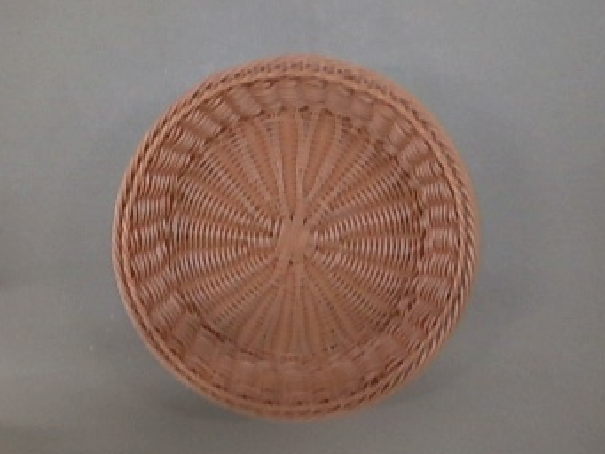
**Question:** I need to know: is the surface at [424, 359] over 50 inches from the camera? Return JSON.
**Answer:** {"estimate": false}

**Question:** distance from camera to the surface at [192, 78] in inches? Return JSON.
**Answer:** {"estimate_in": 23.4}

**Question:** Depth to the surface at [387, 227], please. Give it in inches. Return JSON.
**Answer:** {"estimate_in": 23.4}

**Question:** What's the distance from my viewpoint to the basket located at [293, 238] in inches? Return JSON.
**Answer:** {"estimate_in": 23.4}

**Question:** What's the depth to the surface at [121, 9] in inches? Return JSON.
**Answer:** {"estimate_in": 23.2}

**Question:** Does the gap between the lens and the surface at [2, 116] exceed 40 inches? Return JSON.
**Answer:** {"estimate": false}

